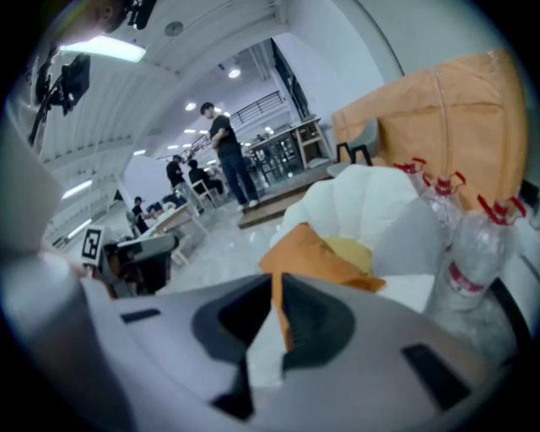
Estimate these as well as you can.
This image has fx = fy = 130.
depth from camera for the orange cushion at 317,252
44.9 centimeters
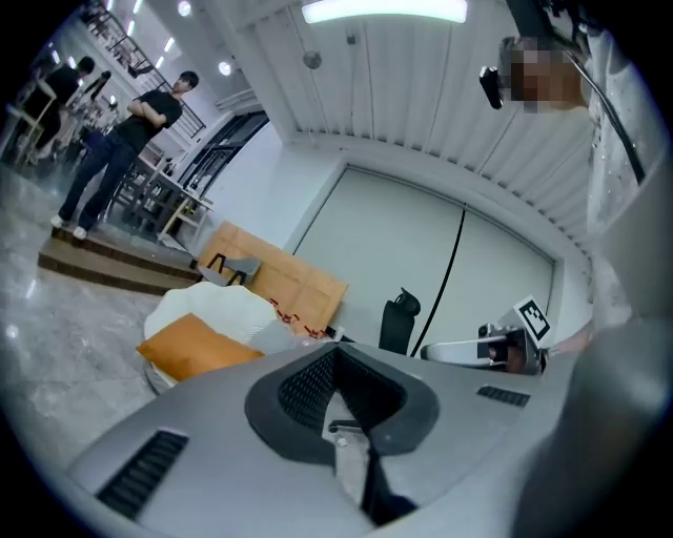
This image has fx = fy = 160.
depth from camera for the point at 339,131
191.3 centimeters
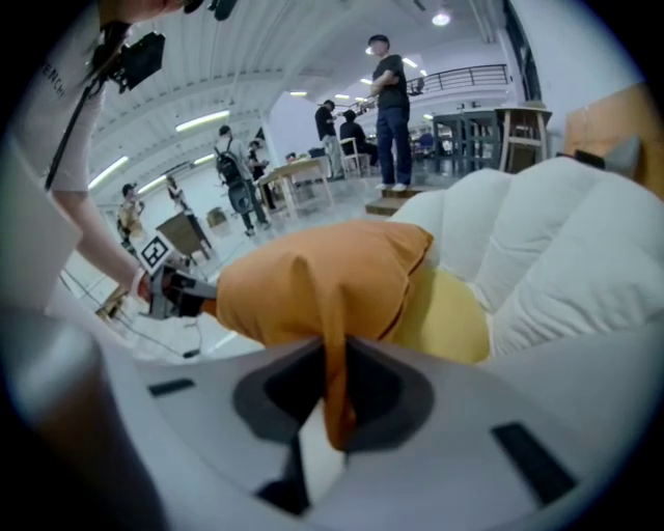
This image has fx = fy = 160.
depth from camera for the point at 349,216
174.9 centimeters
